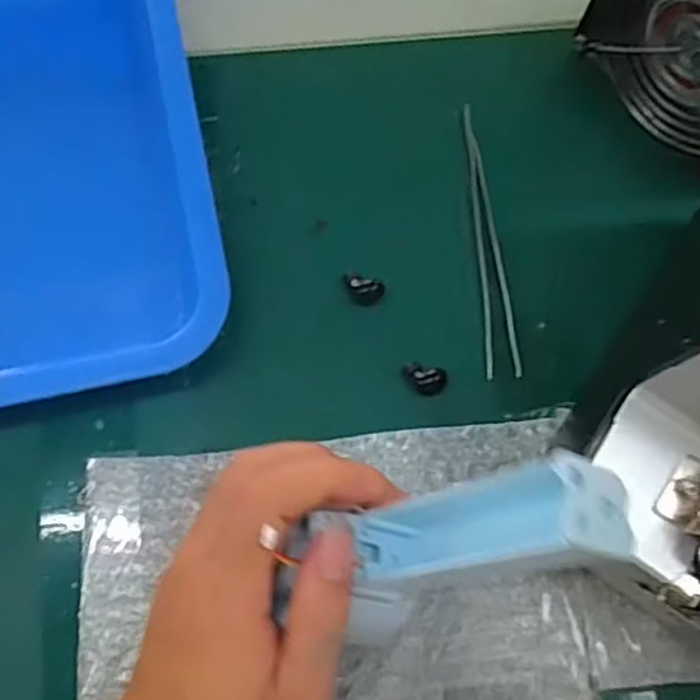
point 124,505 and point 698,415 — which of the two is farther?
point 124,505

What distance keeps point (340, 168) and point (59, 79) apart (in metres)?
0.20

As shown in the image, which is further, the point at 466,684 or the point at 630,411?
the point at 466,684

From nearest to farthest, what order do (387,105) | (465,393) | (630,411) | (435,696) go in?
(630,411), (435,696), (465,393), (387,105)

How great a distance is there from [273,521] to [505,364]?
0.16 meters

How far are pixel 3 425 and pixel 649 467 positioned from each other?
0.906 ft

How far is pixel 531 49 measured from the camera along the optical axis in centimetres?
40.3

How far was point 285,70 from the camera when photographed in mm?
410

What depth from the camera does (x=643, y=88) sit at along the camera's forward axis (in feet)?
1.24

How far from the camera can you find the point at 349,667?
0.31m

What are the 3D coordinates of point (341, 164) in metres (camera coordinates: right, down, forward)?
(-0.004, -0.099, 0.393)

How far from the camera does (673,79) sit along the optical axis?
1.176ft

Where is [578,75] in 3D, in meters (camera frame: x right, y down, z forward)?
(0.124, -0.149, 0.400)

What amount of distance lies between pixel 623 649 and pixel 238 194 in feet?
0.92

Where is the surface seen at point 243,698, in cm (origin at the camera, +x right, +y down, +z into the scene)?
(-3.4, 11.3, 23.9)

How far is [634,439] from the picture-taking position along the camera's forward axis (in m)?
0.27

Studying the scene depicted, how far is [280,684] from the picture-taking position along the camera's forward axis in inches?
9.56

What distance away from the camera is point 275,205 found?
14.84 inches

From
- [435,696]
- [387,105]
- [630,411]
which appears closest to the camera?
[630,411]

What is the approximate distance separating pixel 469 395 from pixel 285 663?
0.16 m

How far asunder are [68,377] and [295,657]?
16.1 cm

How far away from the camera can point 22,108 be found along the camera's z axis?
0.47 m
